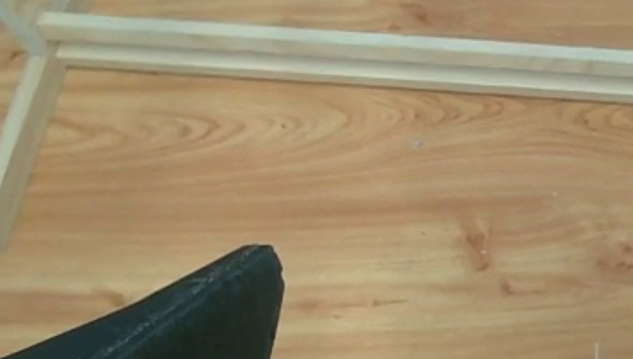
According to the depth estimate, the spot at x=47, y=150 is 20.7 in from the camera.
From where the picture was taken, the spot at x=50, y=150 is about 20.7 in away.
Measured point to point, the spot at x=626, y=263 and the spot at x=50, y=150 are 14.4 in apart.
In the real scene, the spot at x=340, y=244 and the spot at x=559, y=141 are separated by 6.1 in, point to point.
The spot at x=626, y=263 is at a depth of 17.0 in.
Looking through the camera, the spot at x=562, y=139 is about 18.8 in away.
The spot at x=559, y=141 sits 18.8 in from the camera.
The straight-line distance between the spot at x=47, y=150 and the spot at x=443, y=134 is 9.8 in.
